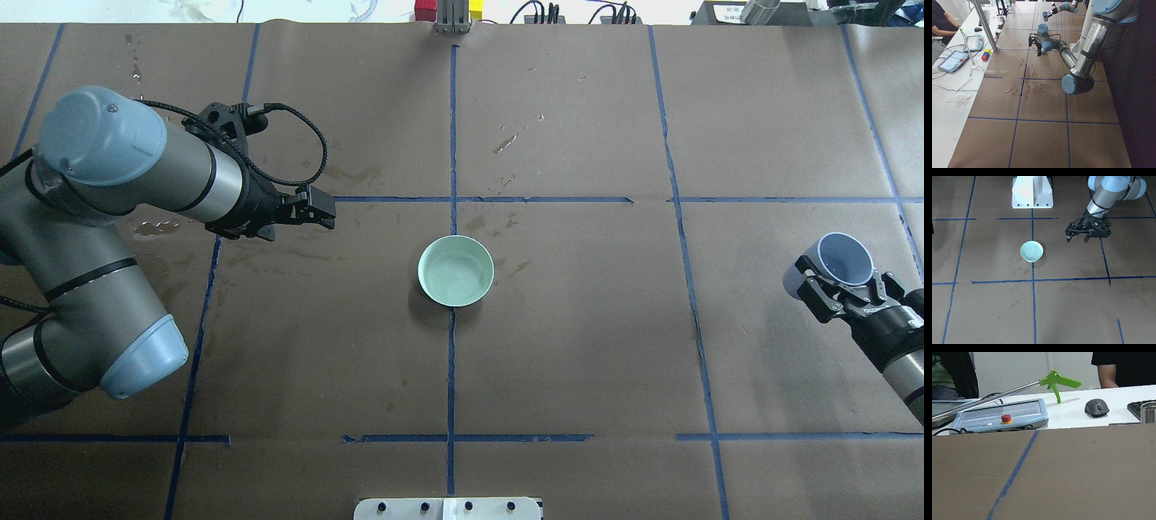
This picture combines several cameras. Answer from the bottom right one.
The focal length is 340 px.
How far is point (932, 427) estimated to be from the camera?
1109 millimetres

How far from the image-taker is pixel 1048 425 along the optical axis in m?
1.017

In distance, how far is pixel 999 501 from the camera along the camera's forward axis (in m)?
0.465

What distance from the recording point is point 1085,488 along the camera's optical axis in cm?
46.7

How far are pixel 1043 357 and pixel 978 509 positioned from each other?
2.207 metres

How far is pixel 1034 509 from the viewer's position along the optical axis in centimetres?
43.6

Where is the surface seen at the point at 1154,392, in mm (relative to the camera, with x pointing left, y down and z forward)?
(-399, -158, 1204)

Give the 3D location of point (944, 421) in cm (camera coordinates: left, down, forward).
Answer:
(32.3, -4.7, 112.0)

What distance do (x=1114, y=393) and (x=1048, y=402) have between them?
0.252m

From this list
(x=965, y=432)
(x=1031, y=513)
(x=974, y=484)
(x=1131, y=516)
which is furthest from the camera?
(x=965, y=432)

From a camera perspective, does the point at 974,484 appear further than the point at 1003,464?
No

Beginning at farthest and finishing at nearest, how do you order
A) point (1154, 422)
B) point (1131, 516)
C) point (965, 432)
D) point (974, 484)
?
point (965, 432) → point (1154, 422) → point (974, 484) → point (1131, 516)

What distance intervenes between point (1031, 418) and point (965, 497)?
21.43 inches

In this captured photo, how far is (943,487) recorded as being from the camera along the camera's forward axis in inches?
20.73

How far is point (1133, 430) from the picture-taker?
0.638m

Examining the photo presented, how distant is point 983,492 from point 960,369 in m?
1.371

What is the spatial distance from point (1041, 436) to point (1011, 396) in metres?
0.645

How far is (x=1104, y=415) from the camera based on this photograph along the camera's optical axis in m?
1.036

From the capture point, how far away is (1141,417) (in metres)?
0.705

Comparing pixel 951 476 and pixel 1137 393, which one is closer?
pixel 951 476

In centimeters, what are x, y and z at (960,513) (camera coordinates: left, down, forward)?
(11.0, 10.3, 45.0)

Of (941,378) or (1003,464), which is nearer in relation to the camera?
(1003,464)

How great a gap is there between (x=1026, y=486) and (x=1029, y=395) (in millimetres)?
814
